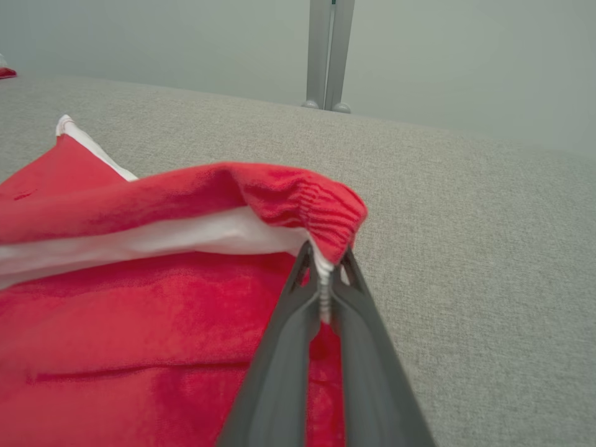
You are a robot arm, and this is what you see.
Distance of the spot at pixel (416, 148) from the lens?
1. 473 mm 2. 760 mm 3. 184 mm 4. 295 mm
4.
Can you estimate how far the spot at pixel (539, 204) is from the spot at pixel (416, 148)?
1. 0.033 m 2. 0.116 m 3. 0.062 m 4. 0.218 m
2.
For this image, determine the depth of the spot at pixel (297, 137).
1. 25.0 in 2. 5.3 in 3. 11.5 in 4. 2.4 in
3.
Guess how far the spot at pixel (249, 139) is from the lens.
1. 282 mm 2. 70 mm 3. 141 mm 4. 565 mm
1.
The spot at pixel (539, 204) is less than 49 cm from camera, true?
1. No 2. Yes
2.
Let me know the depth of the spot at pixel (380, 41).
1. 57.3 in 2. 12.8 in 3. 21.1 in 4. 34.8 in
3.
